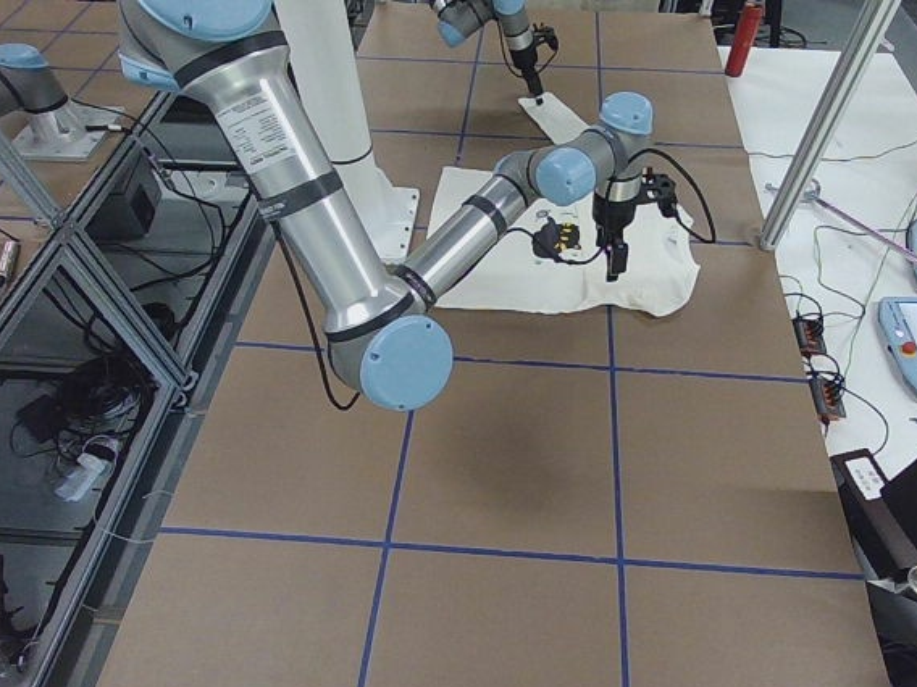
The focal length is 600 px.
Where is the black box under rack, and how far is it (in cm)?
(126, 213), 240.7 cm
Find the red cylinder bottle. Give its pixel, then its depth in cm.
(749, 24), 196.3 cm
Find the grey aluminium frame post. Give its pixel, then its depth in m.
(820, 139), 1.184 m
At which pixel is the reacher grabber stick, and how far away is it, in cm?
(814, 194), 169.6 cm
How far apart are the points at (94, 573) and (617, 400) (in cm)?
161.0
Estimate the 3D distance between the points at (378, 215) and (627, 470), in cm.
83.6
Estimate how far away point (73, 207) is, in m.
1.58
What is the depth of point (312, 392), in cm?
118.1
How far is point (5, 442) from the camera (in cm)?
195.4
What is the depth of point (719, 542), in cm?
102.5
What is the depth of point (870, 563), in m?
1.10
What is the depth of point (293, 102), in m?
0.60
